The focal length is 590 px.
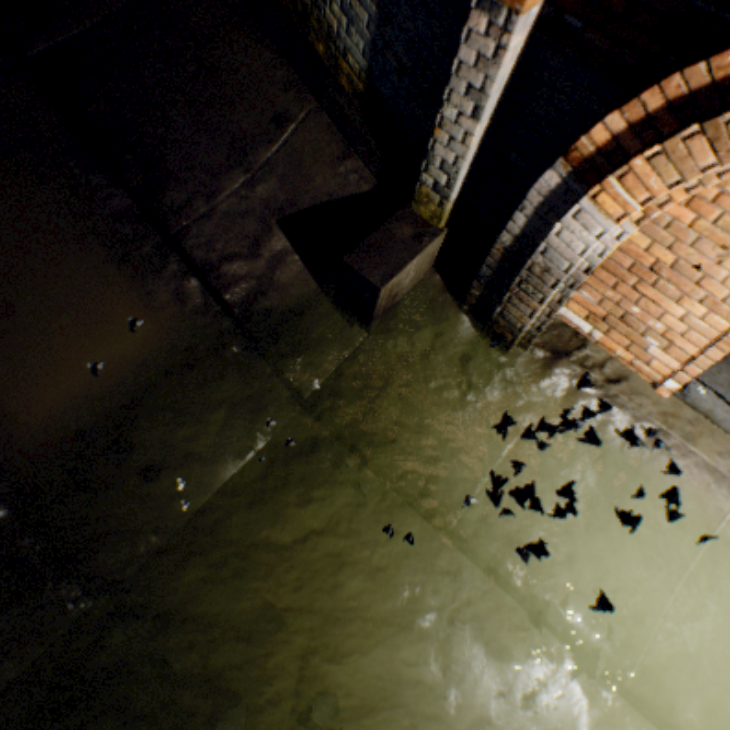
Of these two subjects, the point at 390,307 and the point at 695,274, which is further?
the point at 390,307

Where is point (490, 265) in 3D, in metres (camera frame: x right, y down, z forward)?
(0.80, -0.65, 3.72)

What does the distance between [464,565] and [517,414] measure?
1.03m

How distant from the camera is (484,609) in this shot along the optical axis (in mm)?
3780

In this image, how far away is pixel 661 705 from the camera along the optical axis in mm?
3583

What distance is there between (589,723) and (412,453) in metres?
1.75

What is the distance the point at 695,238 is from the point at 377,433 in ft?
7.33

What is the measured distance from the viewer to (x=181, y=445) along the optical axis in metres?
3.76

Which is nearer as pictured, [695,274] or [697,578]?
[695,274]

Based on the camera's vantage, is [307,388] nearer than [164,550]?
No

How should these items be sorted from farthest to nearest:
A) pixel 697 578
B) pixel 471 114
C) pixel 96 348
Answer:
pixel 697 578, pixel 96 348, pixel 471 114

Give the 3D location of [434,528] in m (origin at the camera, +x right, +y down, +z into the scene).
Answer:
(0.44, 1.02, 3.95)

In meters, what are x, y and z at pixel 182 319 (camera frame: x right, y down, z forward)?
(-1.20, -0.32, 3.84)

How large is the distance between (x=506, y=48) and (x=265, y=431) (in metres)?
2.73

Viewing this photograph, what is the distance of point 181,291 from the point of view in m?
3.85

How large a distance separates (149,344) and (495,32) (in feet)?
8.84

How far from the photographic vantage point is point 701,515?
387 centimetres

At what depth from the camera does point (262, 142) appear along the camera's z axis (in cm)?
398

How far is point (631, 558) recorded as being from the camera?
152 inches

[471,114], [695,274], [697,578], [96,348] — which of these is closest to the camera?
[471,114]

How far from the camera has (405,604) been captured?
3.72 metres

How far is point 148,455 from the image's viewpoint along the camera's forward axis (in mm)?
3659

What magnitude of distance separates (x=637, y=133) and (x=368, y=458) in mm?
2495
